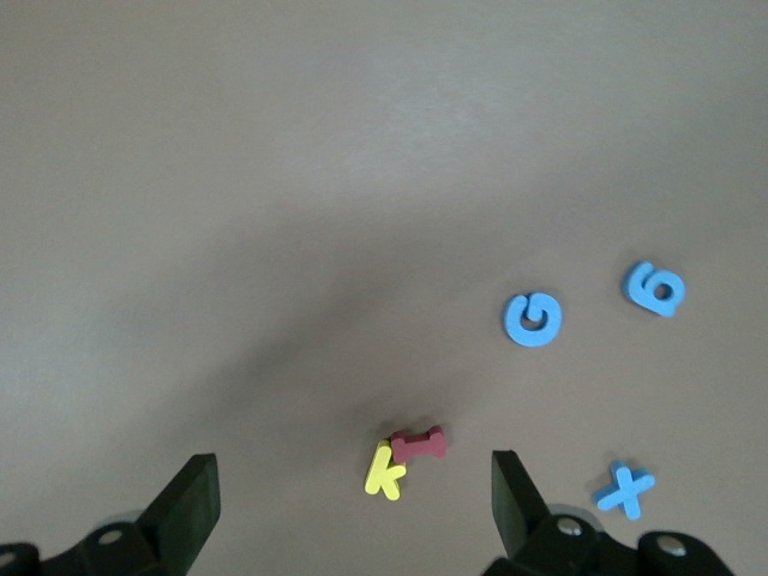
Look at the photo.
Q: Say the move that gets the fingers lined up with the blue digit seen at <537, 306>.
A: 0.096 metres right; 0.039 metres up
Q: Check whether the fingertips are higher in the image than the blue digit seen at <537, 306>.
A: no
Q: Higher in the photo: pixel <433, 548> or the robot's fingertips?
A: the robot's fingertips
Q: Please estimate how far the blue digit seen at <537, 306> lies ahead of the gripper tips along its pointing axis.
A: 0.099 metres
